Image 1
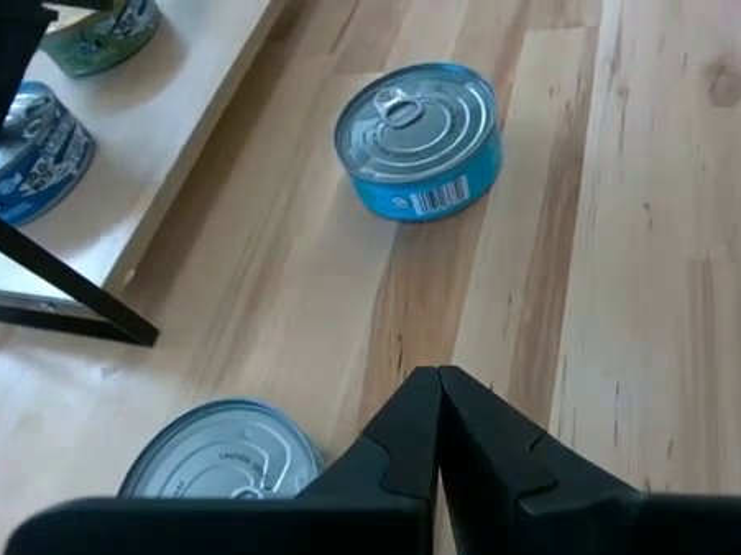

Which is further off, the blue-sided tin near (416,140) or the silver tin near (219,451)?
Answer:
It's the blue-sided tin.
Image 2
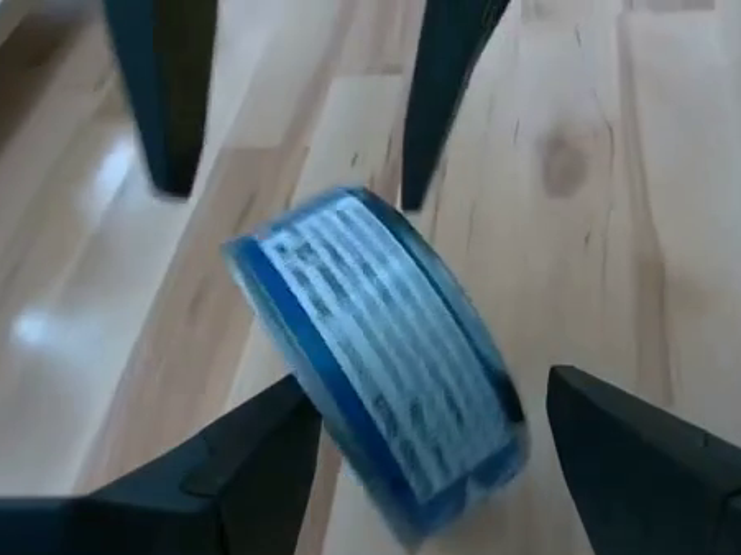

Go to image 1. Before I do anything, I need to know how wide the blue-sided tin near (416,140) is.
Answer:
That'd be about 8.0 cm.
